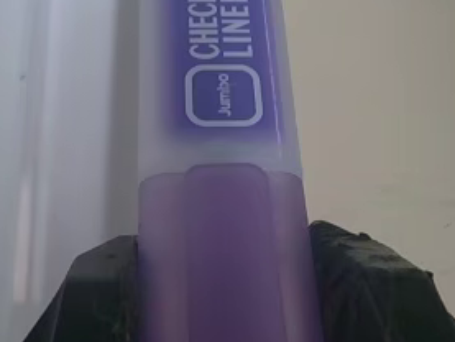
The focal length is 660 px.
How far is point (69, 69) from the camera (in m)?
0.144
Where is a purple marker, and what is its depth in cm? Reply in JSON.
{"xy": [230, 318], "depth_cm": 8.4}
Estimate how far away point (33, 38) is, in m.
0.145
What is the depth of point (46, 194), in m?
0.138
